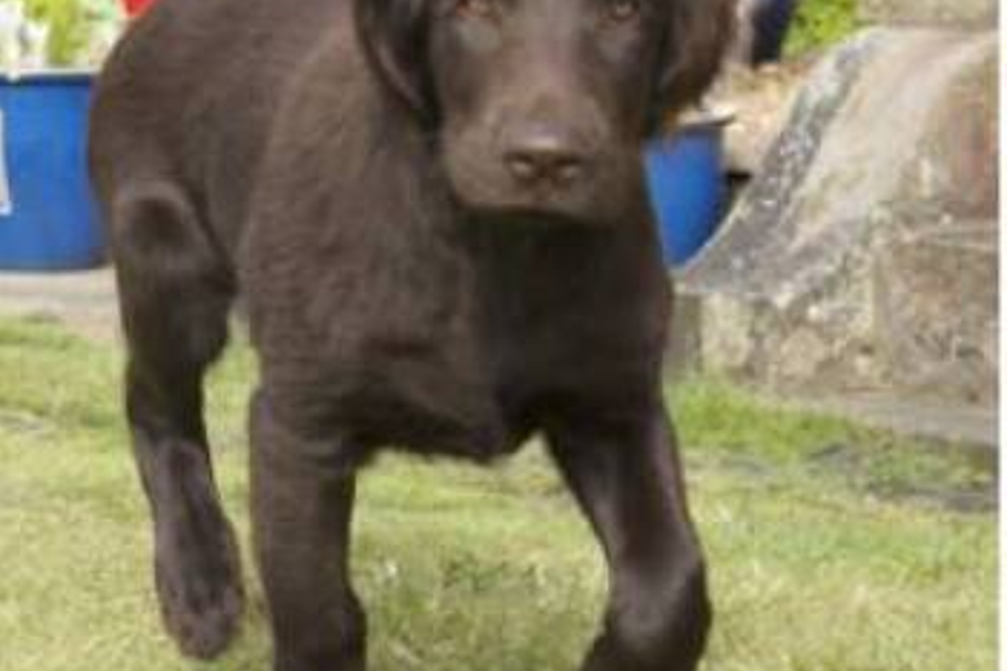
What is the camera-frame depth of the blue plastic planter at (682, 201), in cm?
782.0
